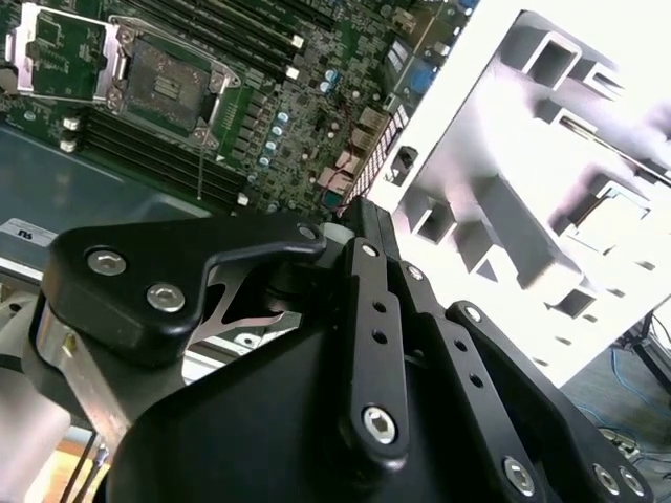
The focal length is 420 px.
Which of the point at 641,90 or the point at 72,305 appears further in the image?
the point at 641,90

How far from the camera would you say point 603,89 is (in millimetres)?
306

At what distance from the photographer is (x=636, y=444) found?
73.96 inches

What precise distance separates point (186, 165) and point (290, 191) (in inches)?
3.64

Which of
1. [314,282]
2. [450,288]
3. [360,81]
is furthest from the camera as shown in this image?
[450,288]

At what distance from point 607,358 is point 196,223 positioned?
1.92 m

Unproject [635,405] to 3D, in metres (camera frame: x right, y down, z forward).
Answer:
(1.275, 0.657, 1.735)

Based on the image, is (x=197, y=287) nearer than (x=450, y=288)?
Yes

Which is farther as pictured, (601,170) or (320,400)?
(601,170)

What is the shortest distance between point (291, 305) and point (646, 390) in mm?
2116

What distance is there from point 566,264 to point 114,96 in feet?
1.15

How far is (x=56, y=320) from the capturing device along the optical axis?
7.4cm

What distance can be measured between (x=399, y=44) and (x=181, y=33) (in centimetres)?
16.2

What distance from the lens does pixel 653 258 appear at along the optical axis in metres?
0.41

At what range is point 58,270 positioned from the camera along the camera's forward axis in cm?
7.0

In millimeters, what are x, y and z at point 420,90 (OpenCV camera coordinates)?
(44, -80, 208)

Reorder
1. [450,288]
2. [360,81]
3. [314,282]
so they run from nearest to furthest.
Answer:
[314,282], [360,81], [450,288]

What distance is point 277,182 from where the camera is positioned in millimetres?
365

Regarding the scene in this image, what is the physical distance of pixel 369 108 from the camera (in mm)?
314

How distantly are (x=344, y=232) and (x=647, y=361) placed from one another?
50.47 inches

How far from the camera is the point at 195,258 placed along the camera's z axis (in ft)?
0.28

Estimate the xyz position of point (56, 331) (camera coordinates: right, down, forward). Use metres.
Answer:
(-0.050, 0.015, 0.075)

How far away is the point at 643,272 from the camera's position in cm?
42.5
